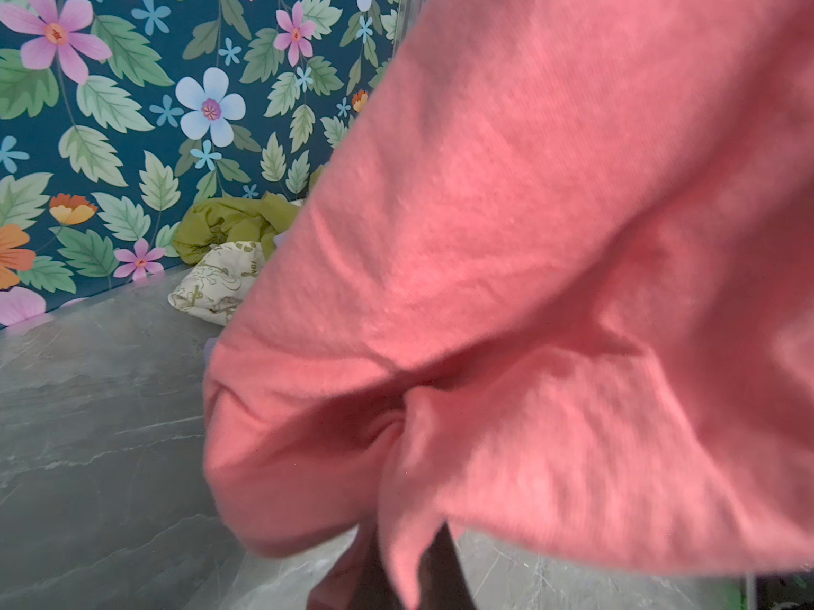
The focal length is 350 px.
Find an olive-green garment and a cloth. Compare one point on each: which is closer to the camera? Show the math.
Olive-green garment: at (221, 220), depth: about 50.8 cm
Cloth: at (210, 291), depth: about 41.4 cm
Compare the depths: 41.4 < 50.8
Closer: cloth
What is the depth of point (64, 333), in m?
0.390
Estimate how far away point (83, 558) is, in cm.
26.5
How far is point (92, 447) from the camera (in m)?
0.318
